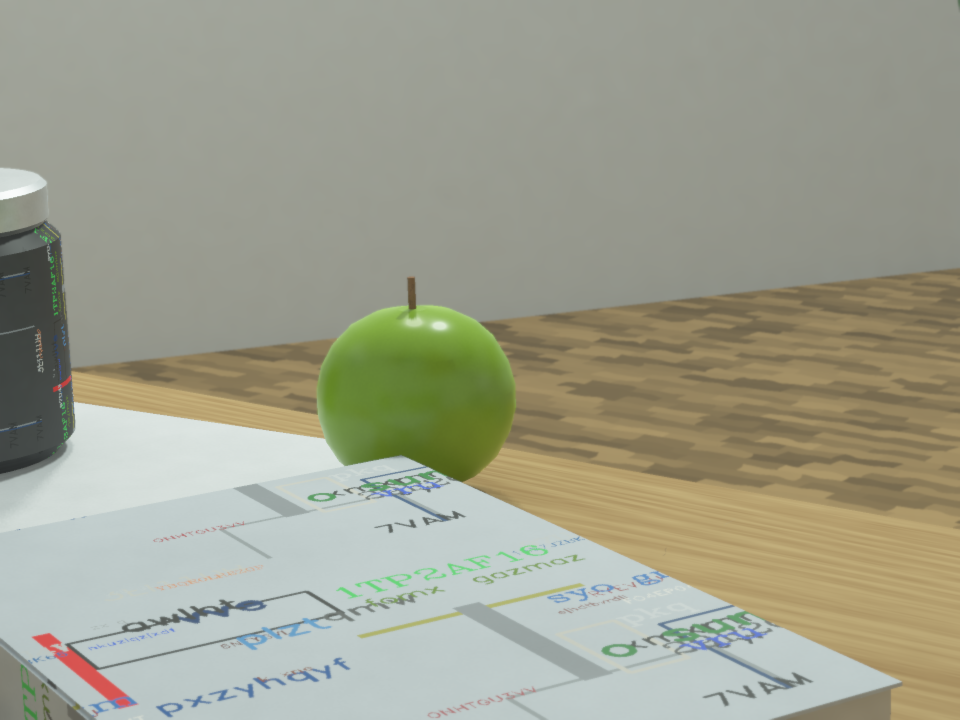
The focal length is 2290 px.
(1) How much distance separates the camera from the spot at (218, 389) (centimetres)? Answer in a sentence.
Solution: The spot at (218, 389) lies at roughly 340.8 centimetres from the camera.
(2) i need the depth for the spot at (437, 585)
Answer in centimetres. Answer in a sentence.
Solution: Seen from the camera, the spot at (437, 585) lies at a depth of 57.6 centimetres.
(3) is the spot at (43, 597) closer than 20 centimetres to the camera
Answer yes or no.
Solution: no
(4) I need to know: is the spot at (663, 283) over 800 centimetres from the camera? Answer yes or no.
Solution: no
(5) how far away is the spot at (553, 598) from the camera in this shot
Answer in centimetres. Answer in a sentence.
Solution: Looking through the camera, the spot at (553, 598) is about 56.4 centimetres away.
(6) Estimate how far from the lens the spot at (481, 284) is. Answer in centimetres. Answer in a sentence.
Solution: The z-distance from the camera to the spot at (481, 284) is 378.4 centimetres.
